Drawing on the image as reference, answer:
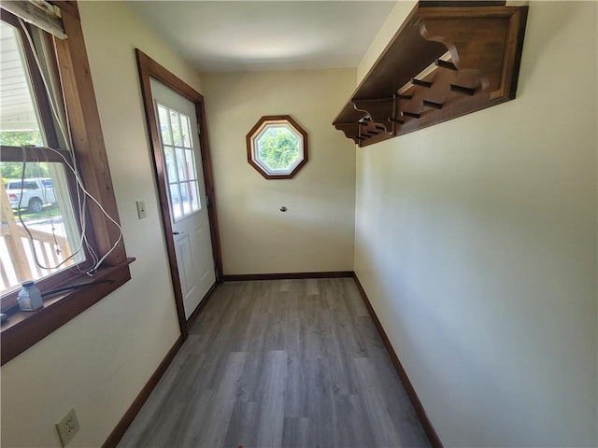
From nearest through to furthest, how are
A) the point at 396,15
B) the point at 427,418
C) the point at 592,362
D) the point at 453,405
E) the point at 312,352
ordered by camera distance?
1. the point at 592,362
2. the point at 453,405
3. the point at 427,418
4. the point at 396,15
5. the point at 312,352

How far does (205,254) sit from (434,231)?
222cm

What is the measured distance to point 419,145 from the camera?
50.8 inches

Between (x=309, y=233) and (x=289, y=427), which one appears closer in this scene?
(x=289, y=427)

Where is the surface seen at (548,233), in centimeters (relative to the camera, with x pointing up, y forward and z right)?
(-2, 62, 62)

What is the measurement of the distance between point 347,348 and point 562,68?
187 cm

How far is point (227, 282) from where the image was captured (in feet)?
9.91

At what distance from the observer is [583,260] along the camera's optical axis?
0.54 metres

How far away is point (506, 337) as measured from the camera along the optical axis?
759mm

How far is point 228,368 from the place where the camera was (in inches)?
68.8

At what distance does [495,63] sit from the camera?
0.71 m

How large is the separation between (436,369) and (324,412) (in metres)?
0.68

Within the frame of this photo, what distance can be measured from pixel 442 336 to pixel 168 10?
2.31 m

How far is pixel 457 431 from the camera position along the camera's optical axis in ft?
3.41

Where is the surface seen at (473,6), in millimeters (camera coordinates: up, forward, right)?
(585, 671, 467)

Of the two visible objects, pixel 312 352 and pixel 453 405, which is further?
pixel 312 352

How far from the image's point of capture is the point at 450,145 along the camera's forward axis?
1.01 m

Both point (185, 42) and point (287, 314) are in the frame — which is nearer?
point (185, 42)

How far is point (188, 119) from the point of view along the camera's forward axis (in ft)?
7.71

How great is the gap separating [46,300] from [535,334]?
1639 millimetres

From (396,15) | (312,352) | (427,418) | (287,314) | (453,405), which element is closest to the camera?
(453,405)

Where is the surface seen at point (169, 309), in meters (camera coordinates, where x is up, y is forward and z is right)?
(-0.63, 1.84, -0.95)

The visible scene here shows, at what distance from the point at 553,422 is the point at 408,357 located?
3.08ft
